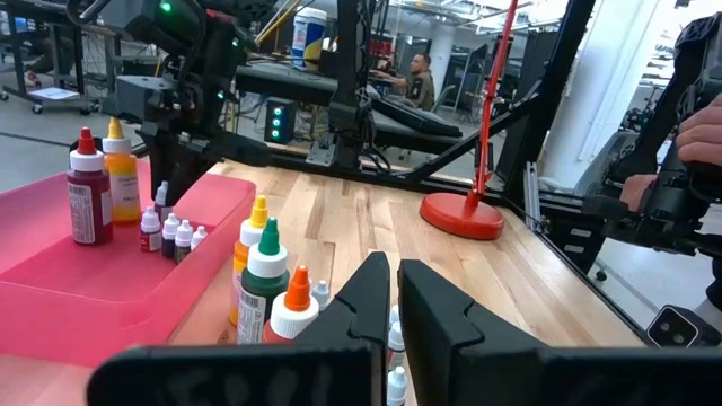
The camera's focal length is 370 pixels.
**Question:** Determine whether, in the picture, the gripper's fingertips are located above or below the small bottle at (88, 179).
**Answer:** In the picture, the gripper's fingertips are below the small bottle at (88, 179).

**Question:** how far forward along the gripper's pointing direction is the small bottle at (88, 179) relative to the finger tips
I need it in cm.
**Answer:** 25.6 centimetres forward.

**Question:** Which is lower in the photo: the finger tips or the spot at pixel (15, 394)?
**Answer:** The spot at pixel (15, 394) is lower in the photo.

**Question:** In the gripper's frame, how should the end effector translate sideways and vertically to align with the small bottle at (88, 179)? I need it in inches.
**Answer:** The gripper should go 11.4 inches left and 1.7 inches down.

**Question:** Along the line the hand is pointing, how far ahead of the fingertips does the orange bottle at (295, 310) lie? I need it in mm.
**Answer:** It's 82 millimetres.

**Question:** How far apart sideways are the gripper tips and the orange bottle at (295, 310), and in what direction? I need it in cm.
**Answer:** 5.1 centimetres left, roughly.

